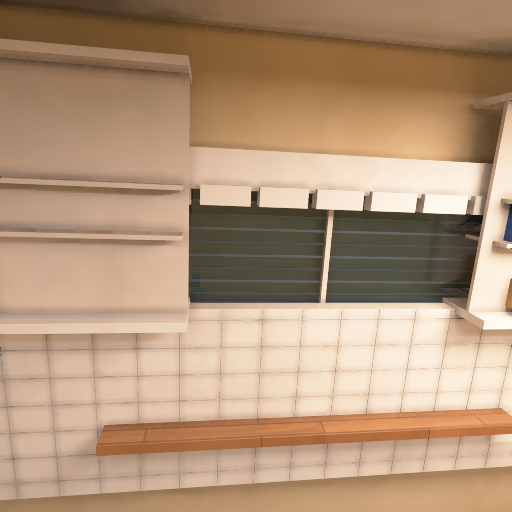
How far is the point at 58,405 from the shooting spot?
1.585m

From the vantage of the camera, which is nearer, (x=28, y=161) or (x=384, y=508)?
(x=28, y=161)

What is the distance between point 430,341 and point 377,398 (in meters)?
0.378

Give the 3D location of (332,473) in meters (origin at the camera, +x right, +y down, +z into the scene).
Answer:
(0.390, 1.108, 1.868)

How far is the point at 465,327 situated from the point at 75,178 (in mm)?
1827

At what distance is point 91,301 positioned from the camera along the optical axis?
1.418 metres

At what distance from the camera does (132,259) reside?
140.1 centimetres

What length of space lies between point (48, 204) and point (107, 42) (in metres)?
0.681

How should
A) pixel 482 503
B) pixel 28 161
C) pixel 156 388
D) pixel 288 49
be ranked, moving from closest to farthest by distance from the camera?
pixel 28 161 < pixel 288 49 < pixel 156 388 < pixel 482 503

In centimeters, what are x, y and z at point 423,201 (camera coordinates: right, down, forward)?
(71.2, -23.2, 156.0)

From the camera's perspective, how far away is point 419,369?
1.791 m

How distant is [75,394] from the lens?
62.69 inches

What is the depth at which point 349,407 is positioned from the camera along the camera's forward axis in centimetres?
179.0

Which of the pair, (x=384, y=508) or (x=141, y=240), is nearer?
(x=141, y=240)

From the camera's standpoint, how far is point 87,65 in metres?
1.234

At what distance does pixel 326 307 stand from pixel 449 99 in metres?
1.093

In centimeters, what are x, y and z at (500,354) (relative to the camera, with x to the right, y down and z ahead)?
(122.2, 49.2, 183.3)

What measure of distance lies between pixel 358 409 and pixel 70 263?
1463 millimetres

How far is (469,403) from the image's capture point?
6.162 ft

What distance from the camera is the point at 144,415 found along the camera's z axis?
1658 millimetres

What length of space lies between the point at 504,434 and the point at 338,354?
1.071m

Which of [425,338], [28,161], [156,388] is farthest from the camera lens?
[425,338]
